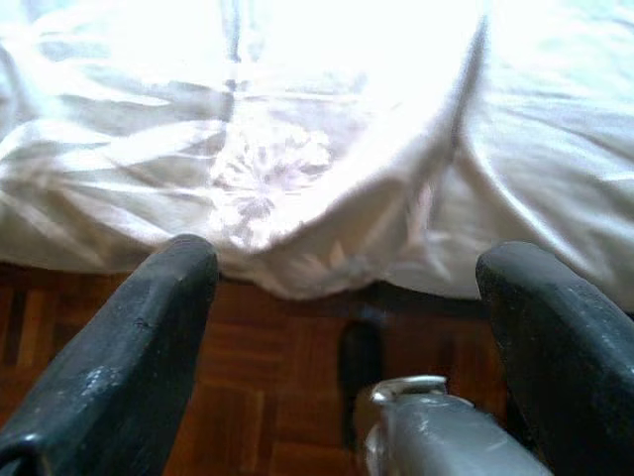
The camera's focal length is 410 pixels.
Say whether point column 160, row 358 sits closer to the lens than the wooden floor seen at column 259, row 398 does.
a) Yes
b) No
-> a
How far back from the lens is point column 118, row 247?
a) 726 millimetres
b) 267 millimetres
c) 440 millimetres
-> b
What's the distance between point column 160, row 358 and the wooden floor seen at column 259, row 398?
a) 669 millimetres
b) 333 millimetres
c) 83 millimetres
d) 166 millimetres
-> a
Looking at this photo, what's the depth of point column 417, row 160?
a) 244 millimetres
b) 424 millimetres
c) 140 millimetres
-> a
